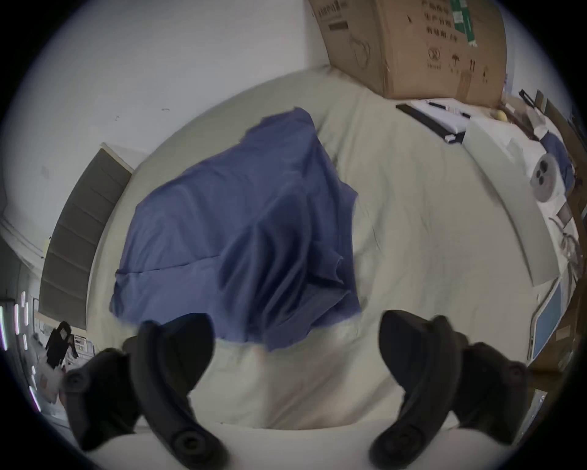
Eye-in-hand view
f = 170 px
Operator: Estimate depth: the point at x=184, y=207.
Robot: Roughly 298 mm
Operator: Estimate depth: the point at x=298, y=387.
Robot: Roughly 137 mm
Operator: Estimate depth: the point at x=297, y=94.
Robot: Roughly 417 mm
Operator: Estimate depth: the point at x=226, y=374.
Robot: Roughly 160 mm
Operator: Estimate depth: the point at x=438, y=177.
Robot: Roughly 185 mm
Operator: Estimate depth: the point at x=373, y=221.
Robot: Roughly 192 mm
